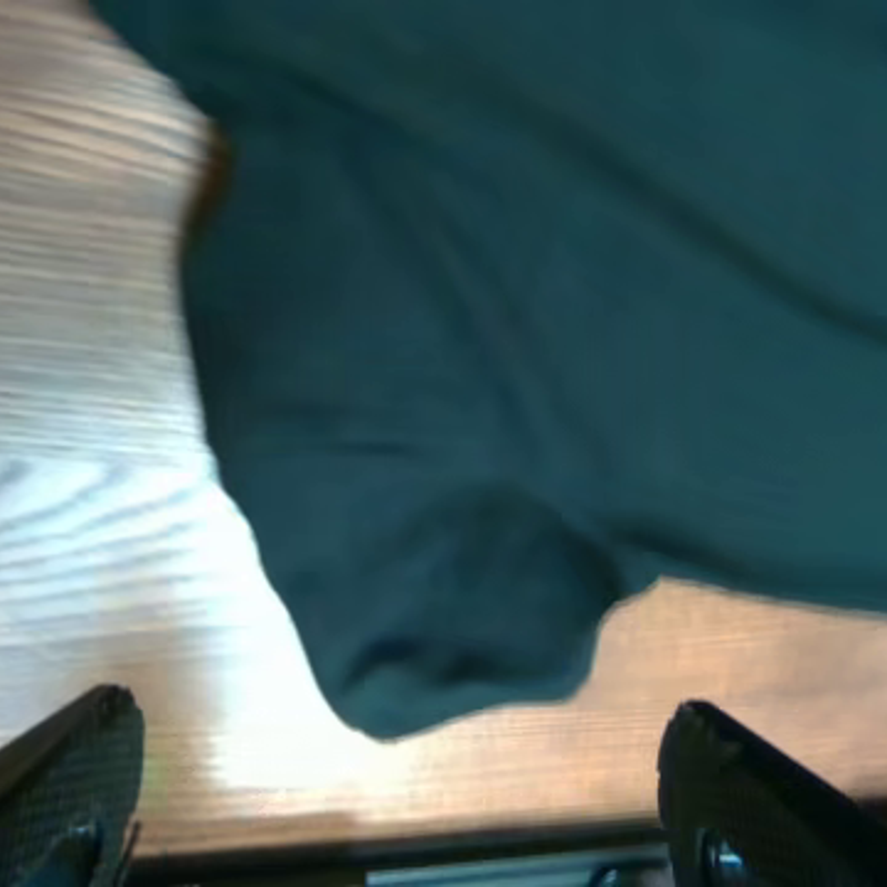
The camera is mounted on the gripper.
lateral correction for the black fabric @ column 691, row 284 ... right
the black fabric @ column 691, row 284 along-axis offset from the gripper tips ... 21.0 cm
